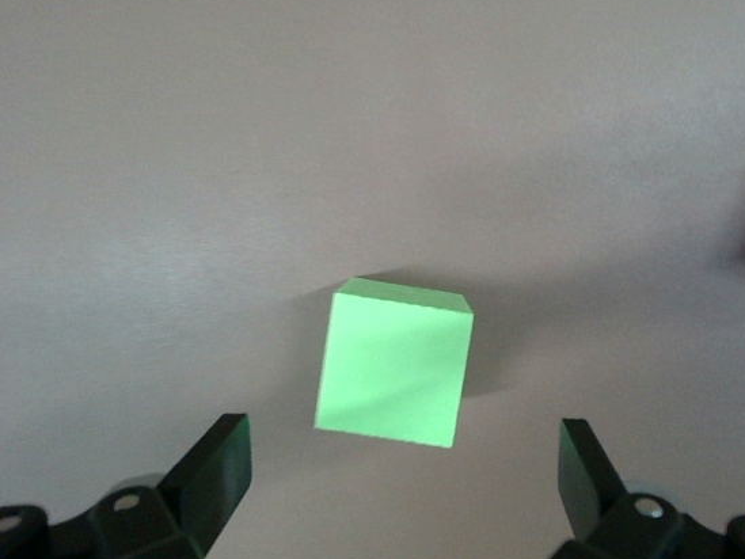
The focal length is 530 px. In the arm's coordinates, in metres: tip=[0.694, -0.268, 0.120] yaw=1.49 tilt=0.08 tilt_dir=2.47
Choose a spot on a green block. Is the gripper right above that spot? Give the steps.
Green block: pixel (399, 338)
Spot straight below the gripper: (408, 386)
Offset right in the picture ~ -0.003 m
Offset up in the picture ~ 0.021 m
Picture right, in the arm's axes = (cos(yaw), sin(yaw)) = (cos(1.49), sin(1.49)) = (0.081, 0.997)
Picture up, in the arm's axes = (-sin(yaw), cos(yaw)) = (-0.997, 0.081)
Move = offset right * picture right + offset up * picture up = -0.003 * (0.081, 0.997) + 0.021 * (-0.997, 0.081) = (-0.021, -0.001) m
Target = tip + move = (0.694, -0.268) + (-0.021, -0.001) = (0.673, -0.269) m
Distance to move = sqrt((-0.021)**2 + (-0.001)**2) = 0.021 m
Lined up (within 0.02 m)? 0.021 >= 0.02, so no
